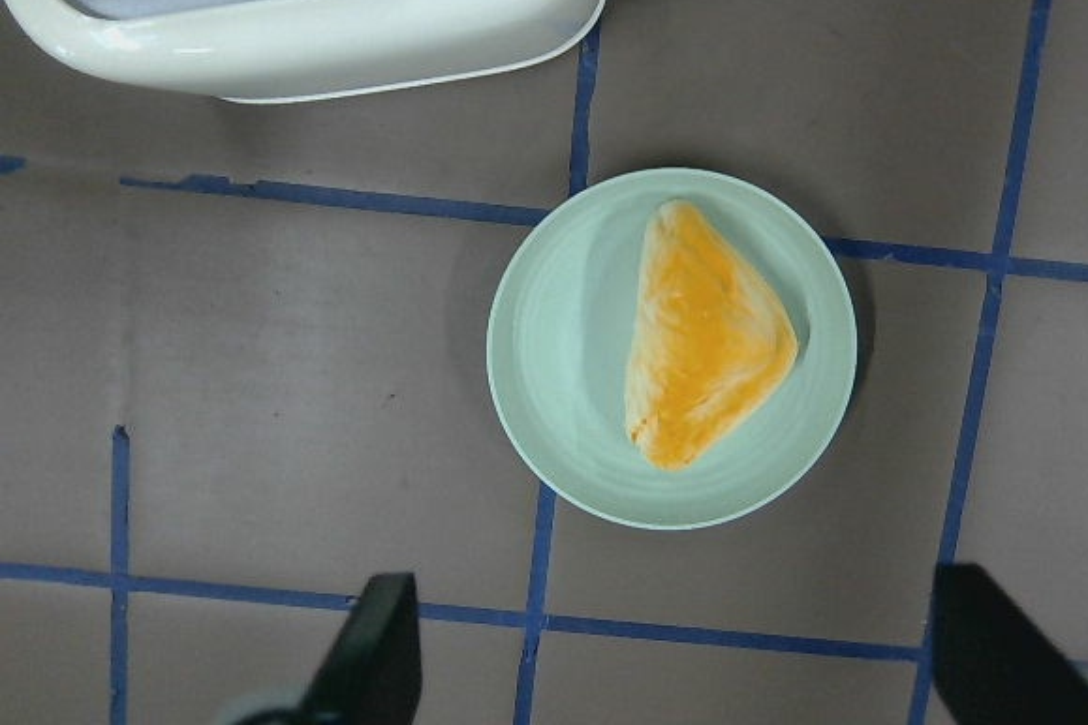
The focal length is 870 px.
If air were blown at the triangular pastry at pixel (716, 340) from the photo's middle outward, which way would the triangular pastry at pixel (716, 340) be pushed, left or right? Right.
Suppose a robot must pull the triangular pastry at pixel (716, 340), not push it, so it lines up with the image centre. Which side of the triangular pastry at pixel (716, 340) should the gripper hold, left or right? Left.
